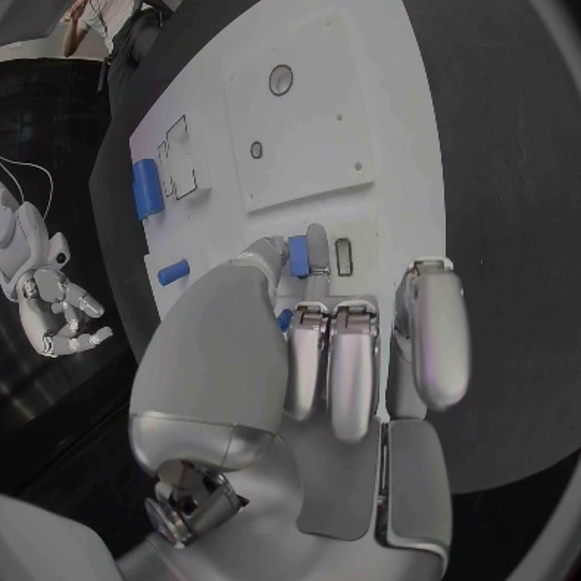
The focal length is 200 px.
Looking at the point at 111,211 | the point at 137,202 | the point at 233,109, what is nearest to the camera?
the point at 233,109

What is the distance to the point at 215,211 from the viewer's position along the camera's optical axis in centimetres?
19.7

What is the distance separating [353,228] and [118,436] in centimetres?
143.6

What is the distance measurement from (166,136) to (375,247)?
0.754 ft

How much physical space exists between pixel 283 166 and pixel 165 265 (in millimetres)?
203

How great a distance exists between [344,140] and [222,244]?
0.481ft

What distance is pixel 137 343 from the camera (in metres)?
0.471

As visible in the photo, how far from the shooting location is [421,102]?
0.097 meters

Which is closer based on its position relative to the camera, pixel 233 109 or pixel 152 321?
pixel 233 109

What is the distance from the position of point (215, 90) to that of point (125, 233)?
0.324 meters

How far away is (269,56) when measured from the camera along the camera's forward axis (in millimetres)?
119

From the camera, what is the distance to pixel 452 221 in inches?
4.62

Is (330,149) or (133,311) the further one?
(133,311)

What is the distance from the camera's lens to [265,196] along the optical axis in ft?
0.524

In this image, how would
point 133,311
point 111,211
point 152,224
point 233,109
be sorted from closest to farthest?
point 233,109
point 152,224
point 111,211
point 133,311

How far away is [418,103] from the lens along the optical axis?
0.321 feet

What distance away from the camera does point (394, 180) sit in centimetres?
12.3

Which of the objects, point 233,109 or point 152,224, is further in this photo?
point 152,224

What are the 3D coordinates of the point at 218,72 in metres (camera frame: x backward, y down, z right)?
(-0.145, -0.175, -0.069)

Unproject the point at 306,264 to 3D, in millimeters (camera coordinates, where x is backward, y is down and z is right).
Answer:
(-139, -15, 11)

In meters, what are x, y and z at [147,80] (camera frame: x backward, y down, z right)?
(-0.188, -0.258, -0.214)

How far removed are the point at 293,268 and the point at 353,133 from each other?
0.289ft

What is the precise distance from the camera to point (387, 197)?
12.9cm
